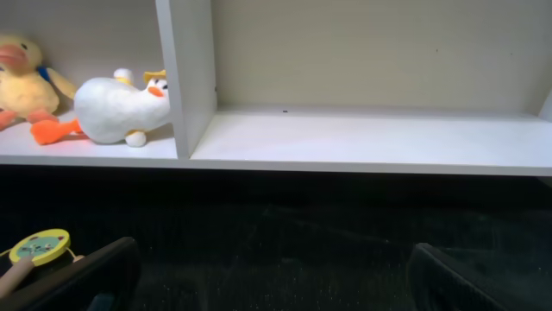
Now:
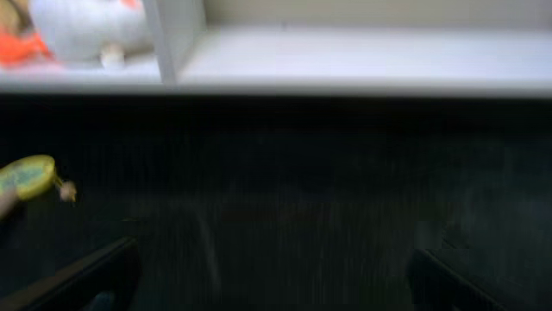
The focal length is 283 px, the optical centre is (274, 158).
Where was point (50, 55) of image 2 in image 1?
[83, 135]
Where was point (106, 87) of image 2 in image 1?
[128, 164]
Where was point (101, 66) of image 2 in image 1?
[125, 145]
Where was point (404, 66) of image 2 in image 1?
[392, 149]
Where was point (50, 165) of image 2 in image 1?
[65, 233]
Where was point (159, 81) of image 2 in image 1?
[176, 158]
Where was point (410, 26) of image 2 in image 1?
[397, 111]
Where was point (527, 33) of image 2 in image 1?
[499, 119]
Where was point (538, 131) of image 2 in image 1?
[524, 208]
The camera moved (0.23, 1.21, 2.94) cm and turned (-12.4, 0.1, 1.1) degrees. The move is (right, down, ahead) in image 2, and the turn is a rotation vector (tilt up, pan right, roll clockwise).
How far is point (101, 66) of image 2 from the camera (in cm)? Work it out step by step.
In image 1: (125, 145)
Lens distortion: small
Corrected for the turn = (125, 145) rotated by (12.4, -0.1, -1.1) degrees = (119, 85)
Parallax in y = 85 − 66 = 19 px
Pixels from centre = 85 − 158 = -73 px
Depth = (focal length × move down − pixels from centre × move ahead) ÷ parallax = (283 × 1.21 − (-73) × 2.94) ÷ 19 = (342.43 − (-214.62)) ÷ 19 = 557.05 ÷ 19 = 29.3 cm
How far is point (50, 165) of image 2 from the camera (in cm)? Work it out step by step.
In image 1: (65, 233)
Lens distortion: small
Corrected for the turn = (65, 233) rotated by (12.4, -0.1, -1.1) degrees = (72, 174)
Parallax in x = 72 − 50 = 22 px
Pixels from centre = 72 − 274 = -202 px
Depth = (focal length × move right − pixels from centre × move ahead) ÷ parallax = (283 × 0.23 − (-202) × 2.94) ÷ 22 = (65.09 − (-593.88)) ÷ 22 = 658.97 ÷ 22 = 30.0 cm
